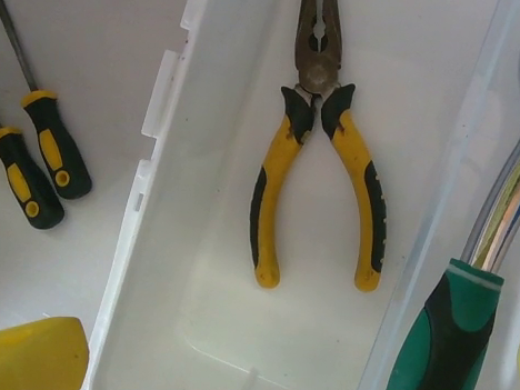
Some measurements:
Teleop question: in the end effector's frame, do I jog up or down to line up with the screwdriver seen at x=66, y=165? Down.
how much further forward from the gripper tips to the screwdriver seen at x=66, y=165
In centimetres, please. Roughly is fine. 14 cm.
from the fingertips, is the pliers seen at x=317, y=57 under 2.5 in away No.
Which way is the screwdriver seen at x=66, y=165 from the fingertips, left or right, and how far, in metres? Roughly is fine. Left by 0.12 m.
